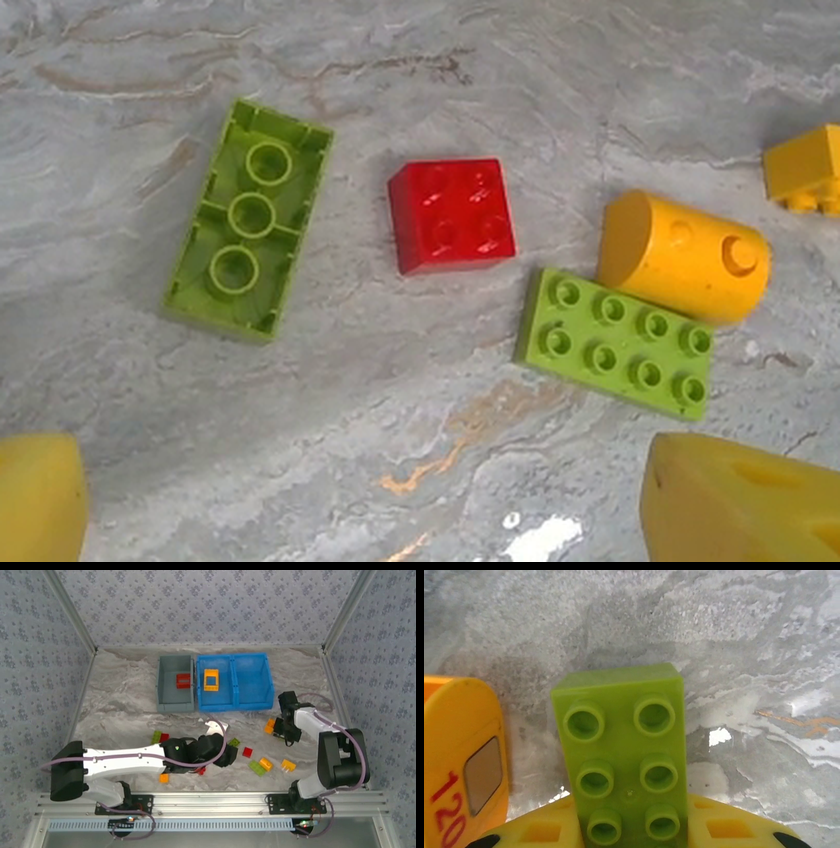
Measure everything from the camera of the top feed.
**Question:** My fingers vs the green brick located at (249, 219): how far apart, left to right?
A: 3 centimetres right
B: 3 centimetres left
**Answer:** B

**Question:** lateral delta fingertips to the small red brick located at (452, 214)
A: 3 centimetres left
B: 3 centimetres right
**Answer:** B

**Question:** What left-right shift would put the TCP in line with the orange cylinder located at (684, 256)?
A: 10 centimetres left
B: 10 centimetres right
**Answer:** B

